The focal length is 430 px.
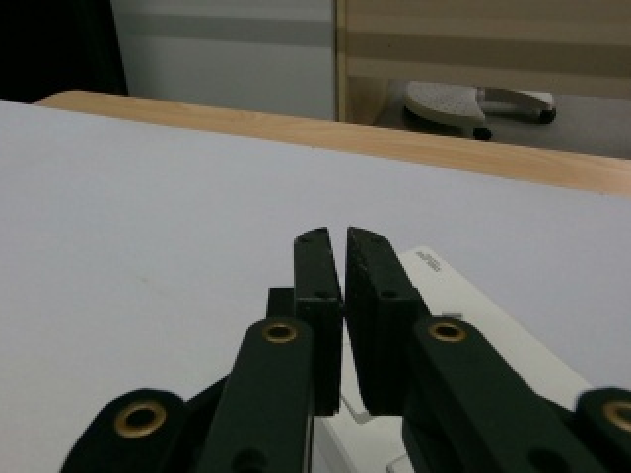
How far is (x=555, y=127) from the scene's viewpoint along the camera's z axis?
1.76 metres

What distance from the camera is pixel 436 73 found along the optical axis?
4.296ft

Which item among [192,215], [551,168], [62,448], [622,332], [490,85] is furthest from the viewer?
[490,85]

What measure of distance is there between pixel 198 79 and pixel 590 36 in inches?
47.61

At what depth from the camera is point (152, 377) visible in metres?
0.18

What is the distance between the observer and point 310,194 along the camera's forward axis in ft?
0.95

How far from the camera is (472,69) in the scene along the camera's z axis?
4.165 feet

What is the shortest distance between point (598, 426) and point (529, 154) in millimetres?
352

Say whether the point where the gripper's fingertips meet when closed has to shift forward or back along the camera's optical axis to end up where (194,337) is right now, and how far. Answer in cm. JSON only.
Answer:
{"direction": "forward", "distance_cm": 8.4}

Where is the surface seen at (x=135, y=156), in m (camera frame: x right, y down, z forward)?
(-0.149, -0.066, 0.349)

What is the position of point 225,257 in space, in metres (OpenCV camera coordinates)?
(-0.051, 0.012, 0.242)

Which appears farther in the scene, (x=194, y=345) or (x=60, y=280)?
(x=60, y=280)

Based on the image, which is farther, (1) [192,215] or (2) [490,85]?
(2) [490,85]

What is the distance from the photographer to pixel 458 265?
9.06 inches

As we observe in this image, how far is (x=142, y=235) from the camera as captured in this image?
26.2cm

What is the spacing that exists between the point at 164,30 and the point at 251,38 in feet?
1.09

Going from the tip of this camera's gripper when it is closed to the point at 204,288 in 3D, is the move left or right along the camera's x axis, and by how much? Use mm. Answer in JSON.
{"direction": "left", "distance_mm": 63}

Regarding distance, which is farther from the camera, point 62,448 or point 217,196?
point 217,196

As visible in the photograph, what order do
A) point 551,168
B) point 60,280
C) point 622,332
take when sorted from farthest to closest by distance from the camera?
point 551,168 > point 60,280 > point 622,332

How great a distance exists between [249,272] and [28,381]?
0.11 m

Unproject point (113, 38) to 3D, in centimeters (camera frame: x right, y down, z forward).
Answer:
(-69.6, -68.2, 144.2)

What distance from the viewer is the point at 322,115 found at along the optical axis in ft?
4.83

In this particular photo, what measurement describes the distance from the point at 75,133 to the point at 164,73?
131.8cm

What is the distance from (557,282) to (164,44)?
5.258 feet

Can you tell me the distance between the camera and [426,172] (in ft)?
1.01

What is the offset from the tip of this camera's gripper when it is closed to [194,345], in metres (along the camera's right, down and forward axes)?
(-0.060, 0.043, 0.081)

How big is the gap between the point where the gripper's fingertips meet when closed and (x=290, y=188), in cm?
19.1
